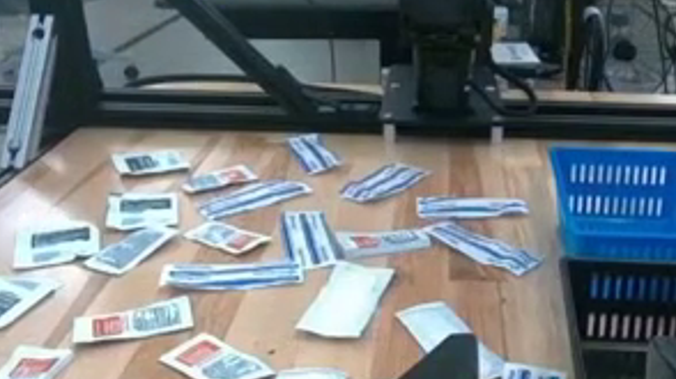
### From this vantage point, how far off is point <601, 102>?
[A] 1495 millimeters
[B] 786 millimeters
B

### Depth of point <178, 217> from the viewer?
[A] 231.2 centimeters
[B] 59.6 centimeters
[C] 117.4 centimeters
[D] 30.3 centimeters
B

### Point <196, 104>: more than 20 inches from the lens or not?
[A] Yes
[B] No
A

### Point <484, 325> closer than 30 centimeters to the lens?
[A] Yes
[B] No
B

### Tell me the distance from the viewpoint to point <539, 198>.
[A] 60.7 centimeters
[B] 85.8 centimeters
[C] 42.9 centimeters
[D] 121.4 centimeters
A

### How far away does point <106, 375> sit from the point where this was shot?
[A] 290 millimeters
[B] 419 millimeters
B

